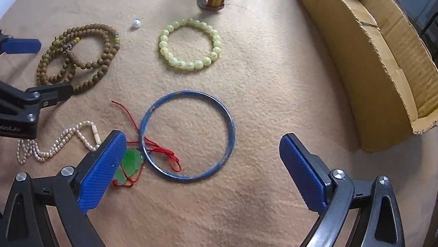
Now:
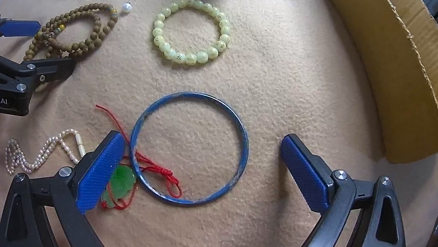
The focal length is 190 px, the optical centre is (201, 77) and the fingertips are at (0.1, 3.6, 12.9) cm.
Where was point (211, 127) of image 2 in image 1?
[205, 117]
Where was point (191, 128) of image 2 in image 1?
[189, 118]
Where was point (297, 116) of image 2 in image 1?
[275, 110]
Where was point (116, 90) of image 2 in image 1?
[129, 89]
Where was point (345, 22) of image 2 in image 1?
[321, 34]
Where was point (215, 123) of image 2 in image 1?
[208, 114]
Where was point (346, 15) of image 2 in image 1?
[322, 28]
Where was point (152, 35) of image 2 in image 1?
[158, 47]
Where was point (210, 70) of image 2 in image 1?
[204, 74]
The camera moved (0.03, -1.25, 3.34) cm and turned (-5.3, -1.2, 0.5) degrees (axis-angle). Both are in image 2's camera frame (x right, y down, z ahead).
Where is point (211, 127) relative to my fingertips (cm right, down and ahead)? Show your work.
In image 1: (205, 117)
Lens distortion: small
Corrected for the turn = (205, 117) rotated by (5.3, 1.2, -0.5) degrees = (209, 99)
Parallax in y = 99 - 127 = -28 px
Pixels from centre = 99 - 77 = 22 px
Depth = (focal length * move down - pixels from centre * move ahead) / parallax = (190 * (-1.25) - 22 * 3.34) / (-28) = (-237.5 - 73.48) / (-28) = -310.98 / (-28) = 11.1 cm
Right of the camera = (x - centre x) * depth / focal length = (211 - 201) * 11.1 / 190 = 0.6 cm
Down from the camera = (y - centre y) * depth / focal length = (127 - 77) * 11.1 / 190 = 2.9 cm
From the fingertips = (right, down, depth) - fingertips = (0.6, 2.9, 11.1) - (0.1, 3.6, 12.9) = (0.5, -0.7, -1.8) cm
Between the fingers? maybe
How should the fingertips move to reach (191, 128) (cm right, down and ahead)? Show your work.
In image 1: (189, 118)
Lens distortion: small
Corrected for the turn = (189, 118) rotated by (5.3, 1.2, -0.5) degrees = (193, 100)
Parallax in y = 100 - 128 = -28 px
Pixels from centre = 100 - 77 = 23 px
Depth = (focal length * move down - pixels from centre * move ahead) / parallax = (190 * (-1.25) - 23 * 3.34) / (-28) = (-237.5 - 76.82) / (-28) = -314.32 / (-28) = 11.2 cm
Right of the camera = (x - centre x) * depth / focal length = (191 - 201) * 11.2 / 190 = -0.6 cm
Down from the camera = (y - centre y) * depth / focal length = (128 - 77) * 11.2 / 190 = 3.0 cm
From the fingertips = (right, down, depth) - fingertips = (-0.6, 3.0, 11.2) - (0.1, 3.6, 12.9) = (-0.7, -0.6, -1.7) cm
Between the fingers? maybe
